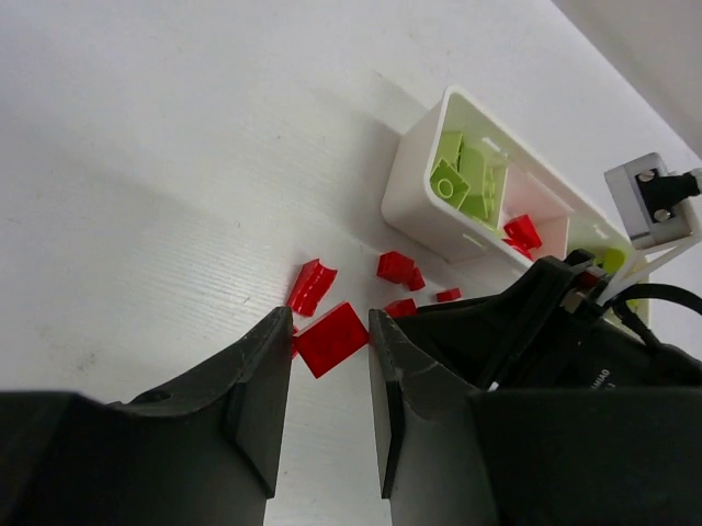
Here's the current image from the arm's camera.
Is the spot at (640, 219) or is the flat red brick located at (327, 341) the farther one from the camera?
the spot at (640, 219)
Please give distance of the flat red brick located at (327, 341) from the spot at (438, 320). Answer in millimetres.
around 105 mm
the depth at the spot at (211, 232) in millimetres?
around 247 mm
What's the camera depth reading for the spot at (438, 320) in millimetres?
around 239 mm
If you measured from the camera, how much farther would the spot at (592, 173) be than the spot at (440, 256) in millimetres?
around 166 mm
